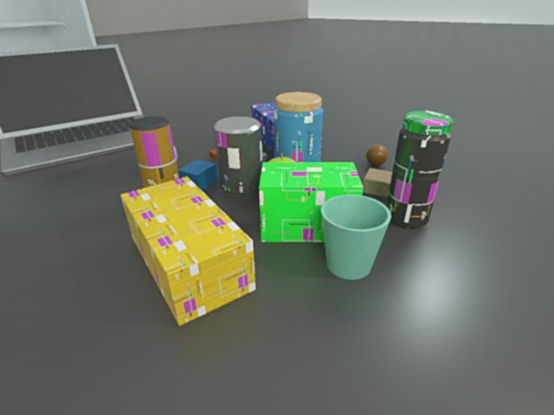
The box at (190, 247) is at a depth of 338 mm.
The depth of the block at (200, 173) is 568 mm.
Depth comparison of the jar at (418, 167) and the cup at (349, 243): the farther is the jar.
In this image, the depth of the spot at (140, 48) is roughly 2226 mm.
The spot at (215, 92) lies at roughly 1175 mm from the camera.
The spot at (21, 172) has a depth from the camera of 646 mm.
Comparing the spot at (174, 117) and the spot at (418, 155), the more distant object is the spot at (174, 117).
The camera is separated from the spot at (125, 121) by 871 mm.
